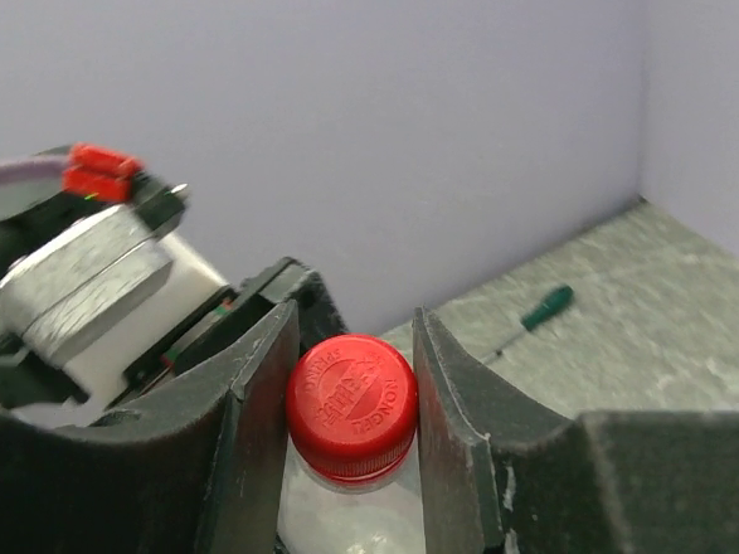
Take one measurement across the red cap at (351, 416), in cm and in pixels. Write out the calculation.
Actual size ≈ 3.3 cm
Opposite edges: (351, 335), (351, 482)
Size in pixels = 482 − 335 = 147 px
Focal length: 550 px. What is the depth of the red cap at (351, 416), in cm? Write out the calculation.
Distance from the camera = focal length × actual size / size in pixels = 550 × 3.3 / 147 = 12.3 cm
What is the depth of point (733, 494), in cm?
3.0
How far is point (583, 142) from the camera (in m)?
0.814
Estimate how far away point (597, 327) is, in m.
0.732
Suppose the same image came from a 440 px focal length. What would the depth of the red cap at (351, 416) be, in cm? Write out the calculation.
Distance from the camera = focal length × actual size / size in pixels = 440 × 3.3 / 147 = 9.9 cm
